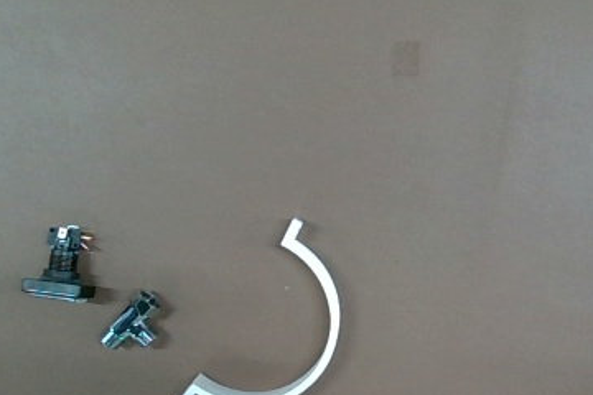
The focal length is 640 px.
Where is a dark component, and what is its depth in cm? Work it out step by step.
Pixel: (58, 282)
Edge pixels: (58, 227), (58, 298)
Size in pixels = 298 - 227 = 71 px
True size ≈ 6.2 cm
Distance from the camera = focal length · true size / size in pixels = 640 · 6.2 / 71 = 55.9 cm
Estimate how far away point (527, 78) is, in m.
0.552
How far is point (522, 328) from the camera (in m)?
0.585
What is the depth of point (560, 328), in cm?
58.5
